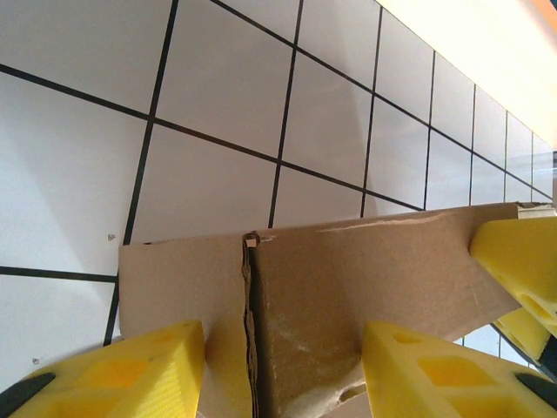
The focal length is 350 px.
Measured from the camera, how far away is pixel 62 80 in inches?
7.45

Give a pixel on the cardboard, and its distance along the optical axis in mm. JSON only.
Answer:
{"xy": [348, 296], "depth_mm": 92}

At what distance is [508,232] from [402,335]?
0.245ft

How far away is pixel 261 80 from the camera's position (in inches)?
10.44

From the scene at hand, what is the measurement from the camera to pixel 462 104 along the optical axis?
44.3 cm

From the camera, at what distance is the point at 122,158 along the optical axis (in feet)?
0.67

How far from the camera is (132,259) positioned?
175 millimetres

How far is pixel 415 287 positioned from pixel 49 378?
0.10m

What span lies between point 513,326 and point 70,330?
0.749 ft

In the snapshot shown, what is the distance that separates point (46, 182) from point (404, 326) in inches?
7.36

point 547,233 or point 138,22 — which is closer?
point 547,233

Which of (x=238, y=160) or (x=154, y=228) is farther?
(x=238, y=160)

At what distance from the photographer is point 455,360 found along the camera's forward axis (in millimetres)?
70

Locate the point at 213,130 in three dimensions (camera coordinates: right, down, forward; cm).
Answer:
(-4.4, -5.6, 24.0)

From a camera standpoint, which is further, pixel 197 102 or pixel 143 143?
pixel 197 102

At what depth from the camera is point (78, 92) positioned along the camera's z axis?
19.3 cm

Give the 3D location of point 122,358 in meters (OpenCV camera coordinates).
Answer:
(-0.032, 0.031, 0.071)

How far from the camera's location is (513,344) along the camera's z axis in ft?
0.56
